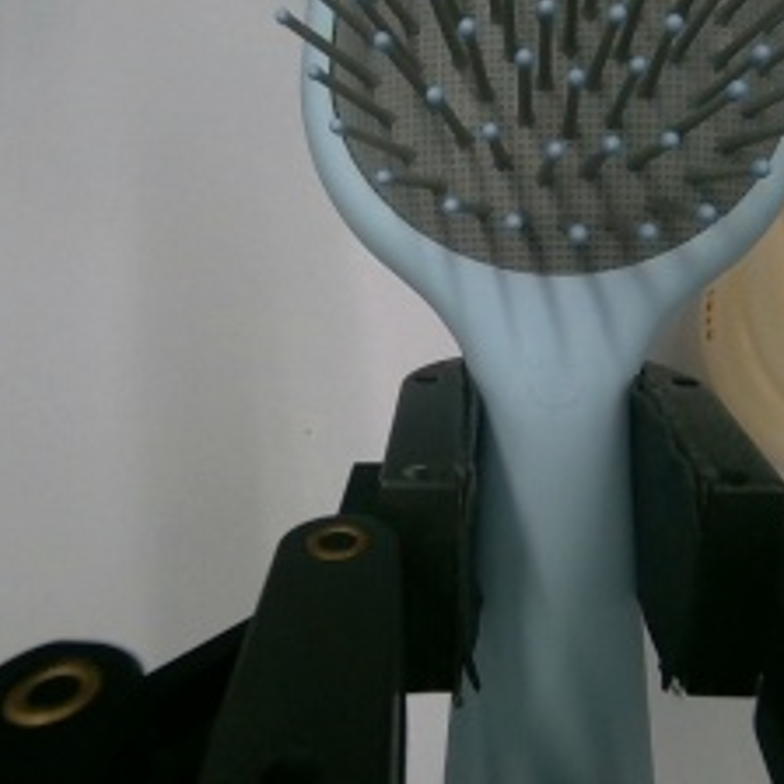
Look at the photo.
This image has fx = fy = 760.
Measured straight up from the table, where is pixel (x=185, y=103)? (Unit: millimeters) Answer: It's 0mm up.
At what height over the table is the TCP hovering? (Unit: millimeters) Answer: The drop is 142mm.
